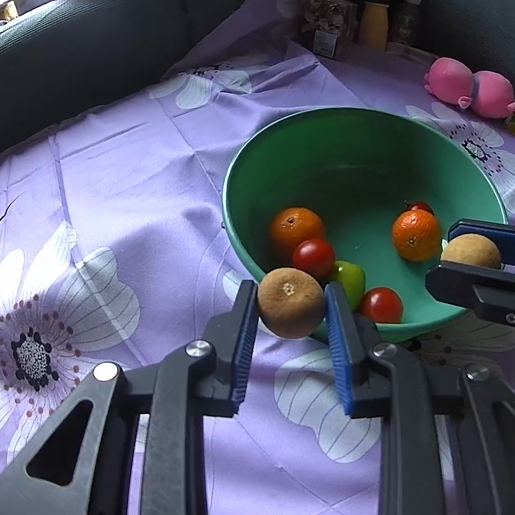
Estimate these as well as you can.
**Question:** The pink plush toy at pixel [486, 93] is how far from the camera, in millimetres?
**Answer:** around 446 mm

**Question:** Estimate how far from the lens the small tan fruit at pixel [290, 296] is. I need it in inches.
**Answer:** around 4 in

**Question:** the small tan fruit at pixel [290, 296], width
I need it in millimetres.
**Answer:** around 24 mm

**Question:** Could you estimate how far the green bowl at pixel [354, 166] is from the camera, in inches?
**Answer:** around 12 in

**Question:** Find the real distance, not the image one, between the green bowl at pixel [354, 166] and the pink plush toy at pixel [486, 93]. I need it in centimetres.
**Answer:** around 36 cm

